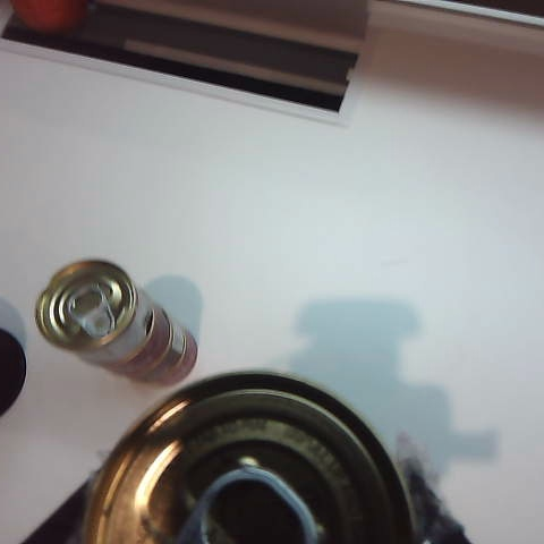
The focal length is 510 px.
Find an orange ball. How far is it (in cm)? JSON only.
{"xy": [45, 16], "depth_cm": 52.1}
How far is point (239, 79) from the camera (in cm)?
51.1
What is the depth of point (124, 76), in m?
0.52
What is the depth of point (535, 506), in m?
0.36
